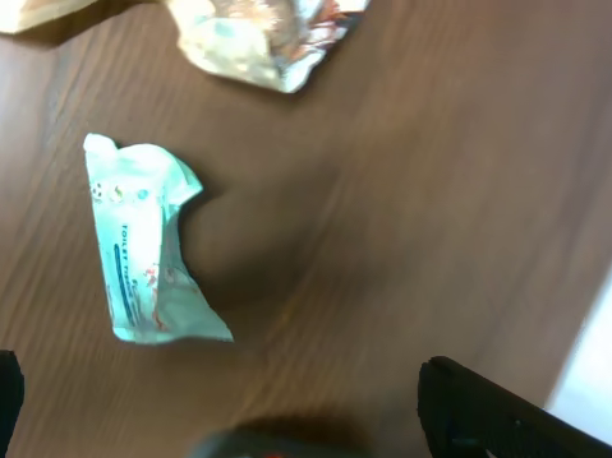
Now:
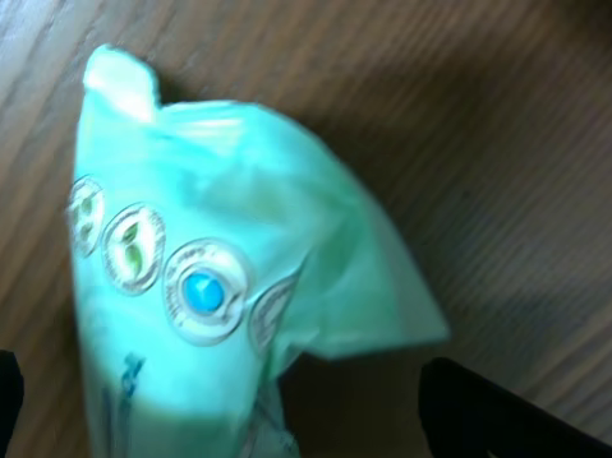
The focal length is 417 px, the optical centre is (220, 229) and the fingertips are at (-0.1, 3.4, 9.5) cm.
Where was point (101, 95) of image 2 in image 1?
[94, 150]
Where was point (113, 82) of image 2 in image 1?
[96, 145]
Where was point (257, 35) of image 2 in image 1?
[146, 122]
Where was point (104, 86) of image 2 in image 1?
[93, 147]
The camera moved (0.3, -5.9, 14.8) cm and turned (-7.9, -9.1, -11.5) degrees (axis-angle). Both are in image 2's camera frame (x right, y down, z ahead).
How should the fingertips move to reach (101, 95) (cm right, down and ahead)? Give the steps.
Match in image 1: (94, 150)
Lens distortion: small
Without the rotation = (94, 150) rotated by (7.9, 9.1, 11.5) degrees = (184, 75)
Parallax in x = 184 - 101 = 83 px
Pixels from centre = 184 - 220 = -36 px
Depth = (focal length · move right - pixels from centre · move ahead) / parallax = (417 · 0.3 - (-36) · 14.8) / 83 = (125.1 - (-532.8)) / 83 = 657.9 / 83 = 7.9 cm
Right of the camera = (x - centre x) · depth / focal length = (101 - 220) · 7.9 / 417 = -2.3 cm
Down from the camera = (y - centre y) · depth / focal length = (95 - 229) · 7.9 / 417 = -2.5 cm
From the fingertips = (right, down, depth) - fingertips = (-2.3, -2.5, 7.9) - (-0.1, 3.4, 9.5) = (-2.2, -5.9, -1.6) cm
Between the fingers? no
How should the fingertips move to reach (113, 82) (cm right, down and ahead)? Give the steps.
Match in image 1: (96, 145)
Lens distortion: small
Without the rotation = (96, 145) rotated by (7.9, 9.1, 11.5) degrees = (186, 70)
Parallax in x = 186 - 113 = 73 px
Pixels from centre = 186 - 220 = -34 px
Depth = (focal length · move right - pixels from centre · move ahead) / parallax = (417 · 0.3 - (-34) · 14.8) / 73 = (125.1 - (-503.2)) / 73 = 628.3 / 73 = 8.6 cm
Right of the camera = (x - centre x) · depth / focal length = (113 - 220) · 8.6 / 417 = -2.2 cm
Down from the camera = (y - centre y) · depth / focal length = (82 - 229) · 8.6 / 417 = -3.0 cm
From the fingertips = (right, down, depth) - fingertips = (-2.2, -3.0, 8.6) - (-0.1, 3.4, 9.5) = (-2.1, -6.4, -0.9) cm
Between the fingers? no
